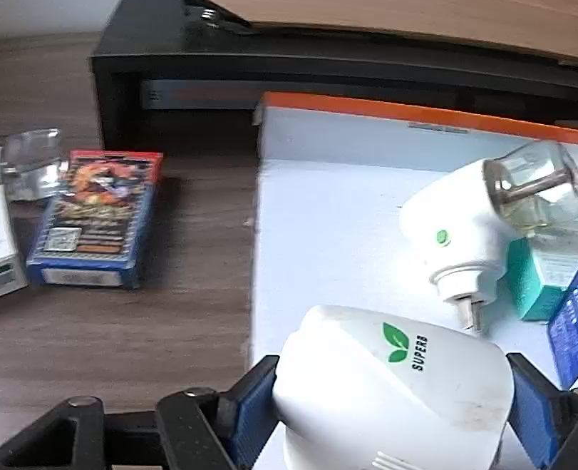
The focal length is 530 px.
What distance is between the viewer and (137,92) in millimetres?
348

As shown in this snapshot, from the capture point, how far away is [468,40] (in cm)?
31.3

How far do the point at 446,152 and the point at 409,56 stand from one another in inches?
2.68

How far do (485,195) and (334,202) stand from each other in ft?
0.332

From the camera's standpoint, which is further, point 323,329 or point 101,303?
point 101,303

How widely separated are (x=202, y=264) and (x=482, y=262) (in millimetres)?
142

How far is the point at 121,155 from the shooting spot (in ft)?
1.002

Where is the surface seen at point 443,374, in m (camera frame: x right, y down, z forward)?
(0.036, 0.033, 0.120)

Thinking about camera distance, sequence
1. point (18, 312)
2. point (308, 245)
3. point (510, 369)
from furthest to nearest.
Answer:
point (308, 245) → point (18, 312) → point (510, 369)

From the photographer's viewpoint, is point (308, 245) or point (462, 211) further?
point (308, 245)

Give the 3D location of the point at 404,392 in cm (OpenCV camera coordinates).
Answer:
(2.6, 3.6, 11.6)

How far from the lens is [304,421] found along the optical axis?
12.2 cm

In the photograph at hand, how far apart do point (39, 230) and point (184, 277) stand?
0.273 feet

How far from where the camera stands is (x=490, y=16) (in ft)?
1.011

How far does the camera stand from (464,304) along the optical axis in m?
0.247

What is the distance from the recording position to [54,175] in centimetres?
29.2

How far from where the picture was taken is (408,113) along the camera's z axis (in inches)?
12.29

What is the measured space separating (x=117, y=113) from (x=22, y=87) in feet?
0.497

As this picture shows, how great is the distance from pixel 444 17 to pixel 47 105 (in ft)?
0.961

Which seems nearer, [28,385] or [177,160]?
[28,385]

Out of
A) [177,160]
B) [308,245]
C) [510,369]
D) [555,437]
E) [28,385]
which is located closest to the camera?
[555,437]

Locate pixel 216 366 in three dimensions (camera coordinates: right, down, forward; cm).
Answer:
(-3.4, 5.9, 23.6)

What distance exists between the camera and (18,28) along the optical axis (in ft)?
1.496
